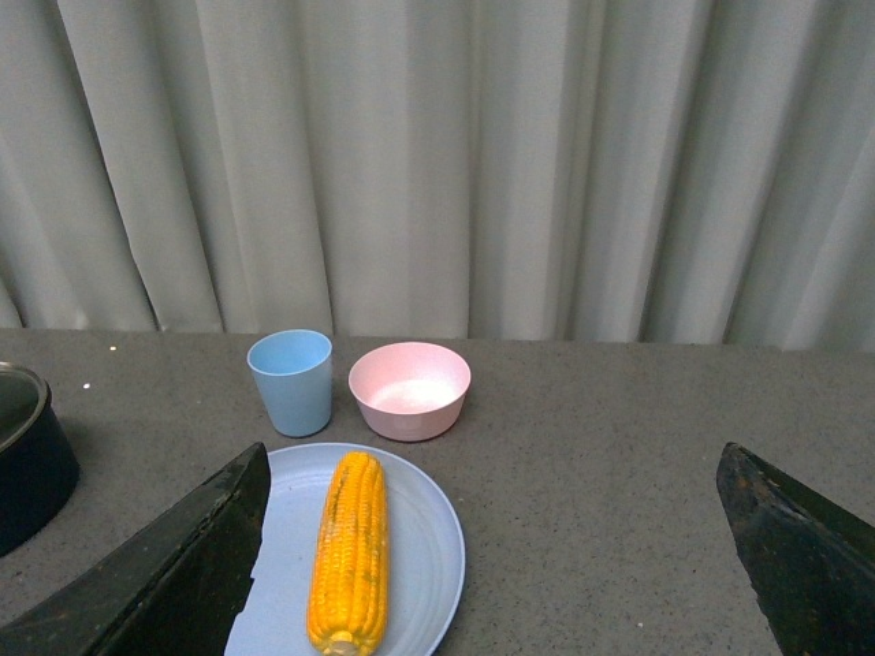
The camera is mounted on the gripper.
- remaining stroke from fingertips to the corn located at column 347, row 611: 12.0 cm
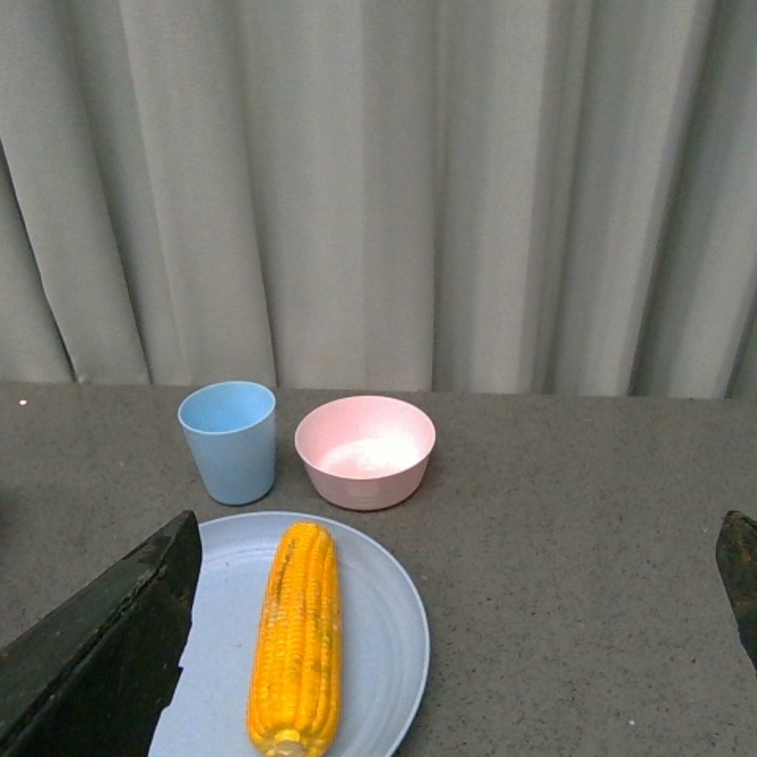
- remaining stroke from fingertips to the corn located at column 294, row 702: 12.1 cm
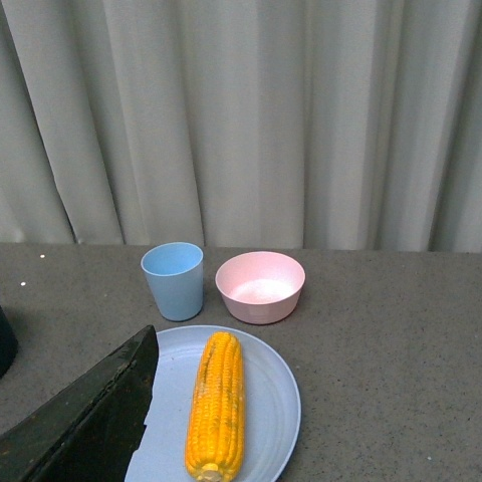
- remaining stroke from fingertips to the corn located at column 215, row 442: 12.6 cm
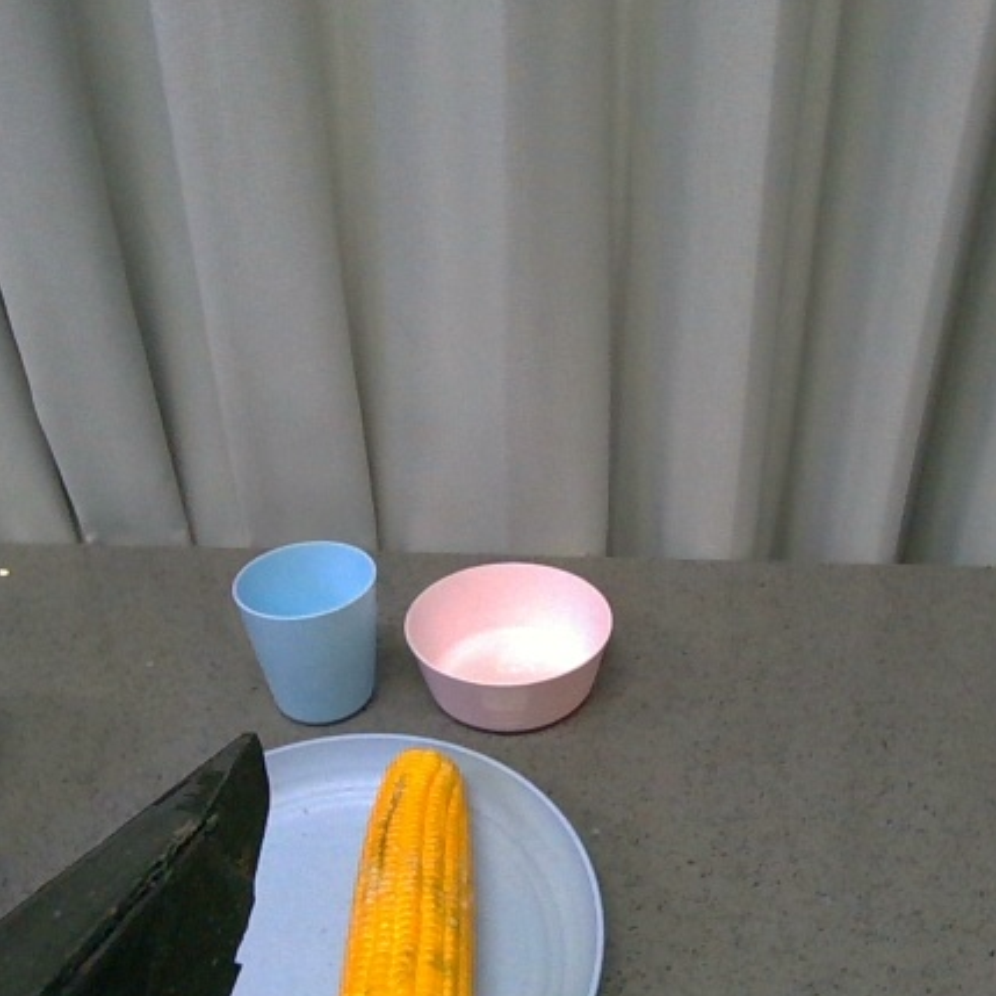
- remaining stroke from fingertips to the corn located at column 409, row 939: 15.1 cm
